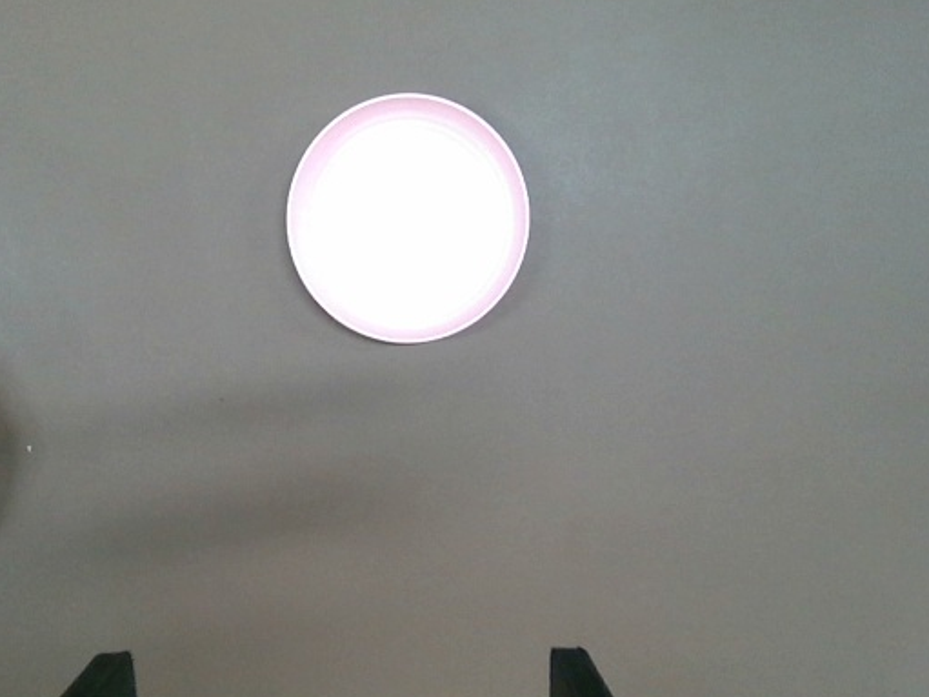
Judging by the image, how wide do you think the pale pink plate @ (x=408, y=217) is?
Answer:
roughly 19.7 centimetres
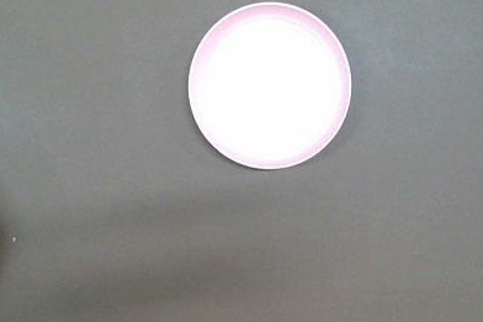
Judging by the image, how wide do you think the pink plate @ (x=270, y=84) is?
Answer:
roughly 19.6 centimetres
